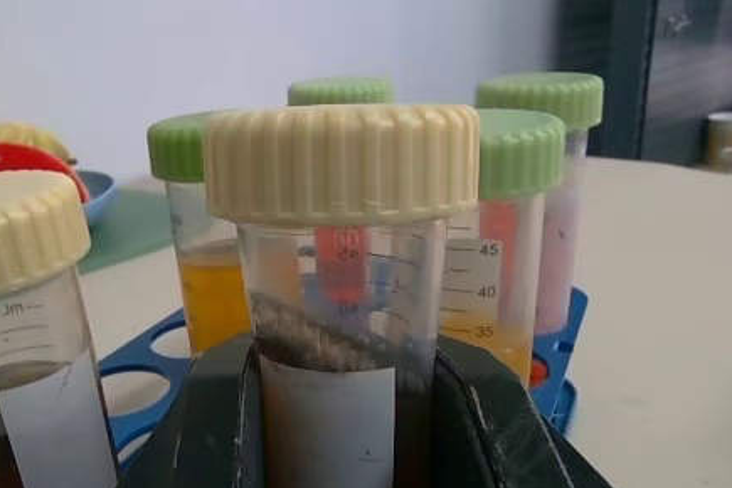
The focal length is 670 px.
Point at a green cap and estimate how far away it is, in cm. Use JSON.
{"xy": [571, 98], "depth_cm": 16.8}
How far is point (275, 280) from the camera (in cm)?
7.8
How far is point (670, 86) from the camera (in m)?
1.02
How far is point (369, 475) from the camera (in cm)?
7.9
